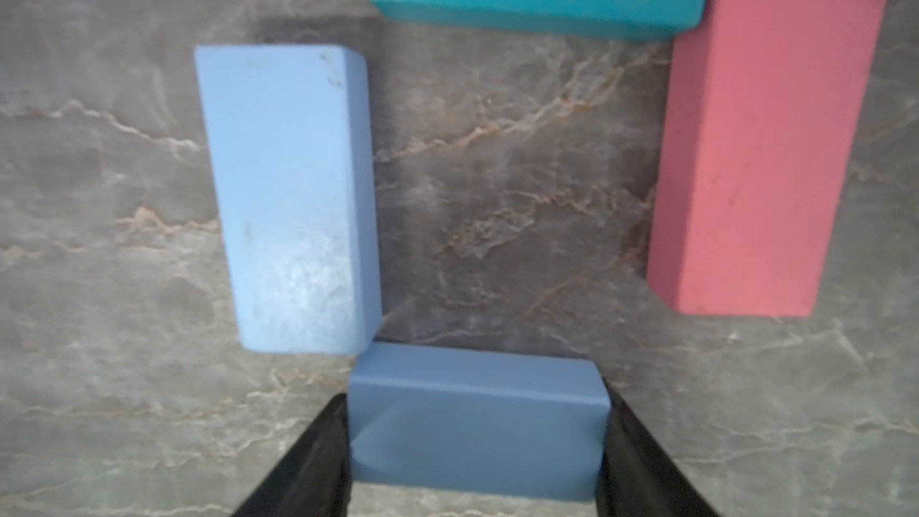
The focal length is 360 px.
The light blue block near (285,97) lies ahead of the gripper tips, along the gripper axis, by 0.8 centimetres.
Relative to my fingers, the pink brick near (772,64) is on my right.
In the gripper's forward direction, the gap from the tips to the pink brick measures 0.8 centimetres.
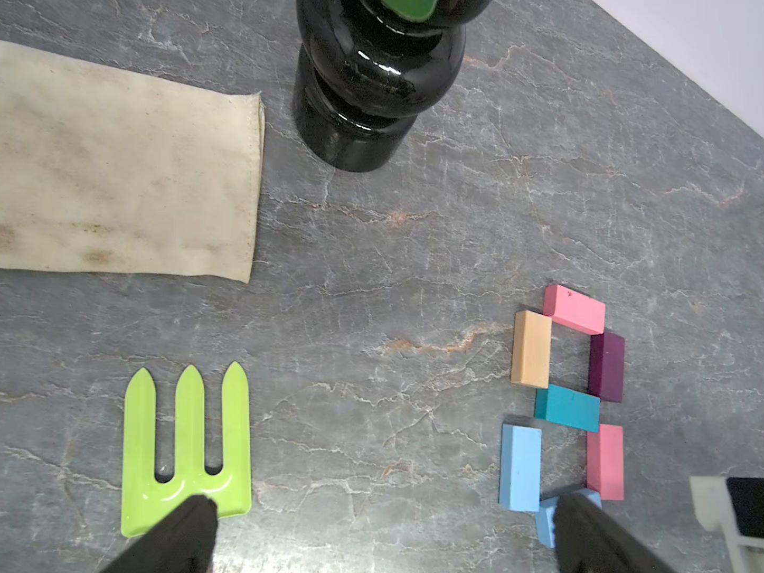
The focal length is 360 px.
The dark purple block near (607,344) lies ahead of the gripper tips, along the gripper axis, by 22.6 centimetres.
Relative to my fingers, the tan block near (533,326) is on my right.
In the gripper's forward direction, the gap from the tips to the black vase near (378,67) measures 17.1 centimetres.
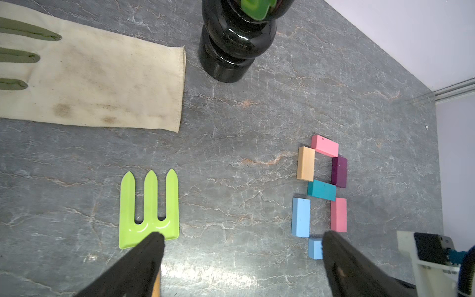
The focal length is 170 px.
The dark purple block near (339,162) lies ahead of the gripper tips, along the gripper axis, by 23.8 centimetres.
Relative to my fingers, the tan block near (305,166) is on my right.
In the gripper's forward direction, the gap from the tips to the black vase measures 18.0 centimetres.
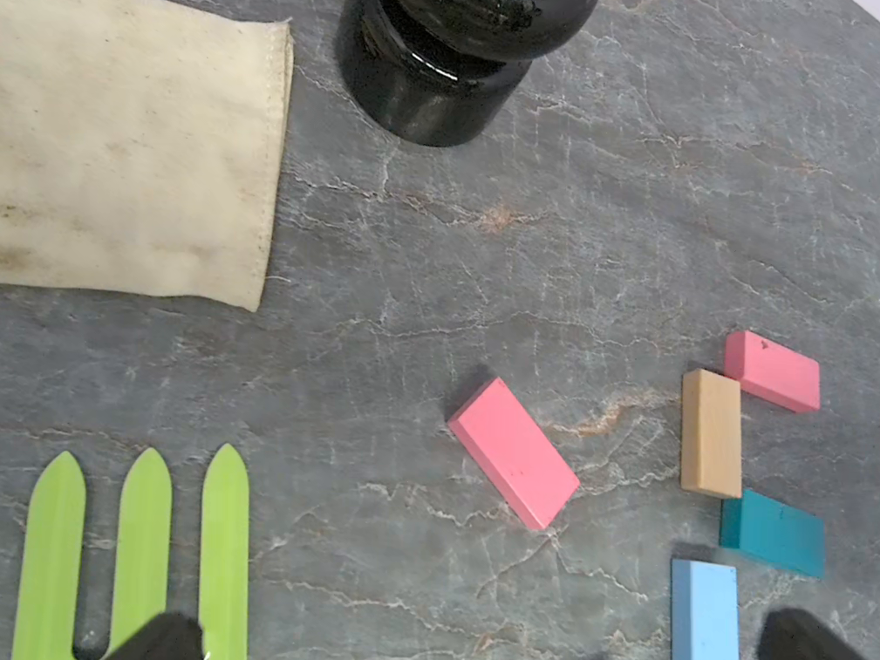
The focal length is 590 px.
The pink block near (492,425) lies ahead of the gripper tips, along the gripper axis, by 14.8 centimetres.
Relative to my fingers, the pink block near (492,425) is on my right.
